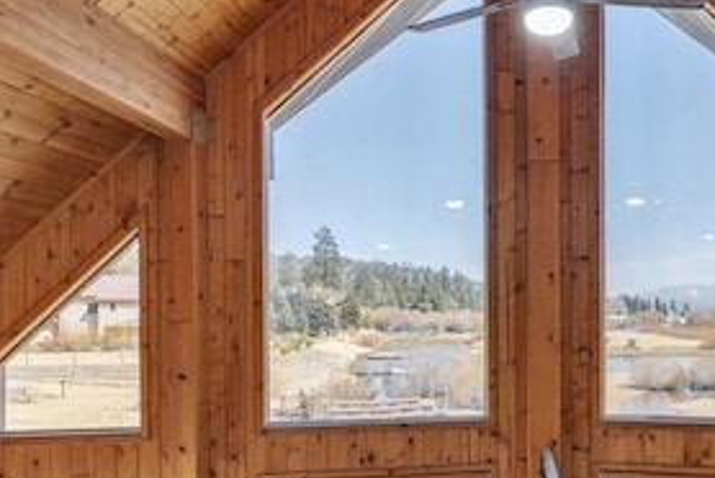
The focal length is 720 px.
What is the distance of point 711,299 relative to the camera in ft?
14.2

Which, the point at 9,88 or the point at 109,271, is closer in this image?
the point at 9,88

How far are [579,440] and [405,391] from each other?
3.92ft

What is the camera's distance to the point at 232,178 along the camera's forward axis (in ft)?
16.0

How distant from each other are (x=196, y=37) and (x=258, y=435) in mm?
2371

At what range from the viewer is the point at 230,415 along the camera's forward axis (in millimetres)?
4700

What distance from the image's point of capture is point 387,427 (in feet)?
15.2

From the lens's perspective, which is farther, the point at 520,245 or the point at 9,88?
the point at 520,245

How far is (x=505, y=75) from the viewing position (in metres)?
4.81

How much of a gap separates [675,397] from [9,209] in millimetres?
4081

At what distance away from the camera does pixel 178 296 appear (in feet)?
15.5

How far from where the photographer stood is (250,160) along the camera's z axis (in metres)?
4.88

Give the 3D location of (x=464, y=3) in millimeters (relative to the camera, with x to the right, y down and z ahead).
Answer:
(752, -1555, 4985)

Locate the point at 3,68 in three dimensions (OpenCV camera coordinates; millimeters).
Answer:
(-1460, -710, 3709)

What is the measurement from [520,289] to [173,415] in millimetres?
2265

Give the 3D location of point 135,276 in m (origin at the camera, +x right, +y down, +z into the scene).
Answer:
(-1.29, 0.26, 4.90)

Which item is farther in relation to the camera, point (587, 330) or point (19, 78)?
point (587, 330)

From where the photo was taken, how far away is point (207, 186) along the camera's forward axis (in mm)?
4858

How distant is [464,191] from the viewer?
4.82m

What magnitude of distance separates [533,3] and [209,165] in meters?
2.57

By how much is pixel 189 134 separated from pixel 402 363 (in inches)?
74.3
